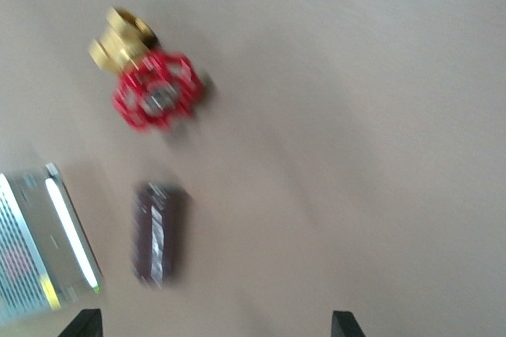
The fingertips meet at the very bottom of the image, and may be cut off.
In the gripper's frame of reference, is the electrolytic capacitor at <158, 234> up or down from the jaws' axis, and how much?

up 2.3 cm

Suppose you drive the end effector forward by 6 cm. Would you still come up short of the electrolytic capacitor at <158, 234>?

yes

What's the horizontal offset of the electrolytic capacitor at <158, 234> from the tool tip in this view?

left 4.3 cm

